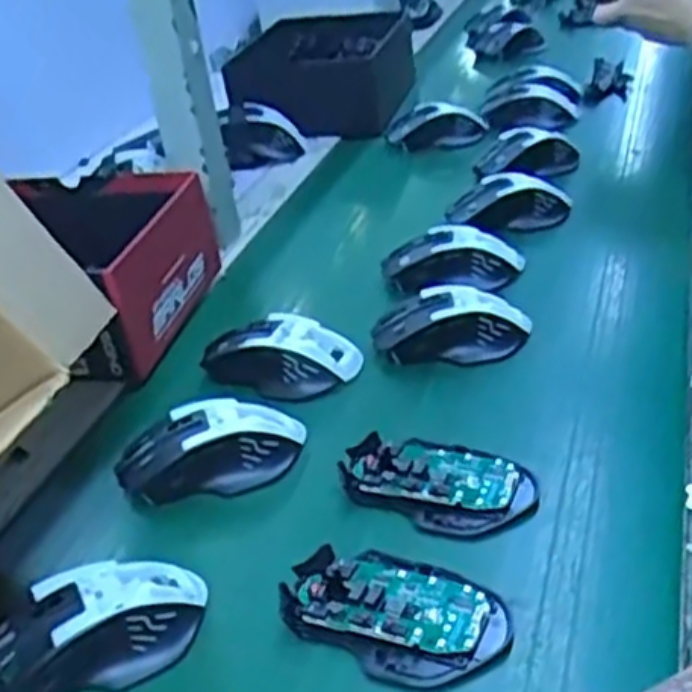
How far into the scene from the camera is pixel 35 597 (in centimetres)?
47.2

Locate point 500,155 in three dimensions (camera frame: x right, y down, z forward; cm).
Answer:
(15.6, -19.1, 94.2)

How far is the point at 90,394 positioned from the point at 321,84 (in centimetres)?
60.8

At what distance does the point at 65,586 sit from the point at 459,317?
1.049 ft

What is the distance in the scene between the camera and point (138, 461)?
1.880ft

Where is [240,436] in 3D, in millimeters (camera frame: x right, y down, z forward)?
(-64, 56, 567)

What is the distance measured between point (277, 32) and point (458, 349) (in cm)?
68.2

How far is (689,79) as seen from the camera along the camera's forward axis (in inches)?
43.73

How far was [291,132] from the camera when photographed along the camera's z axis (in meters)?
1.038

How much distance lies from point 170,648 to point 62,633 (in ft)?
0.173

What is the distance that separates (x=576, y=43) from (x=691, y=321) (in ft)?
2.430

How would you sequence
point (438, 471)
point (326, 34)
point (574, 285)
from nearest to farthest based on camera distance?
point (438, 471) < point (574, 285) < point (326, 34)

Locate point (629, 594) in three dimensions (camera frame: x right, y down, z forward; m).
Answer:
(0.153, 0.134, 0.478)

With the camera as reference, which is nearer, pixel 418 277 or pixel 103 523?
pixel 103 523

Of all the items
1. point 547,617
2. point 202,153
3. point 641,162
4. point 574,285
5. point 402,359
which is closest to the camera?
point 547,617

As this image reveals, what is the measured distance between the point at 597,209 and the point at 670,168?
118mm

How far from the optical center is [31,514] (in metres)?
0.632

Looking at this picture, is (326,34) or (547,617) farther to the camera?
(326,34)

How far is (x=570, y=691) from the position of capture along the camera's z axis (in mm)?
413

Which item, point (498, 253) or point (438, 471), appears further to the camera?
point (498, 253)

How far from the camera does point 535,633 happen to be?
0.439 m

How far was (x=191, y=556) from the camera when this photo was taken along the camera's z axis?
0.526 metres

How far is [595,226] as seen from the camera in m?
0.830
